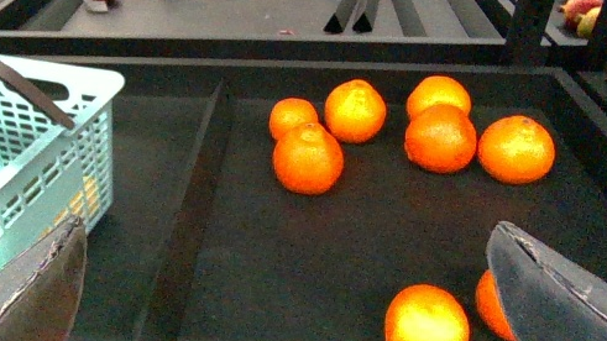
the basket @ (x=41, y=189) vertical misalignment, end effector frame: 23 cm down.
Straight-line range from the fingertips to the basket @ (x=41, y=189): 44 cm.
